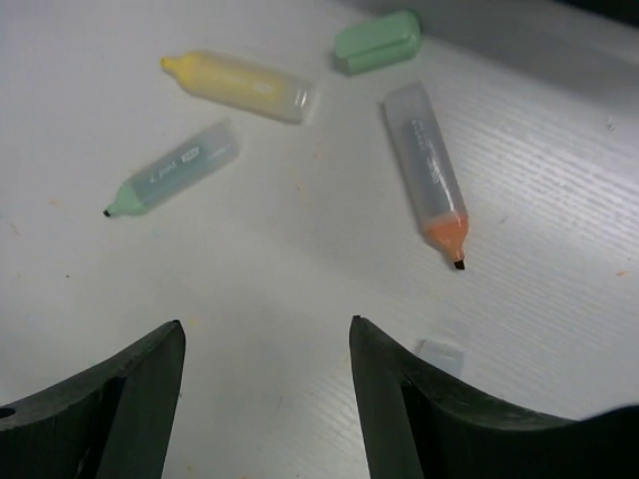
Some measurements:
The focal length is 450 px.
Prompt: Where the green cap @ (388,39) is the reference, is the yellow marker @ (218,77) right or left of it in the photo?
Response: Left

Prompt: To reach the green marker @ (213,148), which vertical direction in the picture must the green cap @ (388,39) travel?
Response: Down

Prompt: When the orange-tipped marker @ (432,185) is moved to the yellow marker @ (218,77), does it go right or left in the photo?
Response: Left

Prompt: Would moving the gripper ahead by 86 millimetres leave its fingertips short of the yellow marker @ (218,77)?
Response: Yes

Prompt: Toward the orange-tipped marker @ (432,185), how far does the green marker @ (213,148) need to go in each camera direction: left/right, up/down, forward/back?
Response: 120 millimetres to the right, 29 millimetres down and 34 millimetres back

